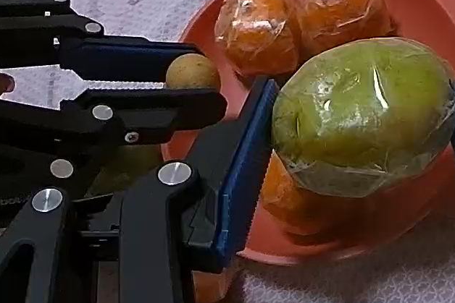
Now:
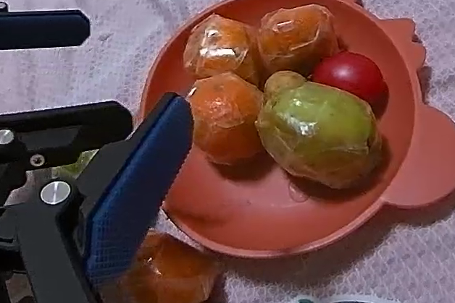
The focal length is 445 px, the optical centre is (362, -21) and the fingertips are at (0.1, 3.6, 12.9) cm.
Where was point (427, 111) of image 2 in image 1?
out of view
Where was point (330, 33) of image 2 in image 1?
[381, 9]
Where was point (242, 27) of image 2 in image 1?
out of view
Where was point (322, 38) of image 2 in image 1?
[372, 14]
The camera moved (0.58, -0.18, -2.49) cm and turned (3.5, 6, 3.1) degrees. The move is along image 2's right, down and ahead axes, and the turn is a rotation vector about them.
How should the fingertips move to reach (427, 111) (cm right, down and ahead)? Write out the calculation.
In image 1: out of view, so can't triangulate
Depth ≈ 17.8 cm
Right of the camera ≈ 2.7 cm
Down from the camera ≈ 5.5 cm
From the fingertips = (right, down, depth) - fingertips = (2.7, 5.5, 17.8) - (0.1, 3.6, 12.9) = (2.6, 1.9, 4.9) cm
Between the fingers? no
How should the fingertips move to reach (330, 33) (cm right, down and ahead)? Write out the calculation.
In image 1: (381, 9)
Lens distortion: small
Without the rotation = (381, 9) rotated by (-3.5, -6, -3.1) degrees = (337, 37)
Shift in x = 337 - 330 = 7 px, too small to triangulate
Depth ≈ 21.8 cm
Right of the camera = (x - centre x) · depth / focal length = (330 - 362) · 21.8 / 445 = -1.6 cm
Down from the camera = (y - centre y) · depth / focal length = (33 - (-21)) · 21.8 / 445 = 2.6 cm
From the fingertips = (right, down, depth) - fingertips = (-1.6, 2.6, 21.8) - (0.1, 3.6, 12.9) = (-1.7, -1.0, 8.9) cm
Between the fingers? no
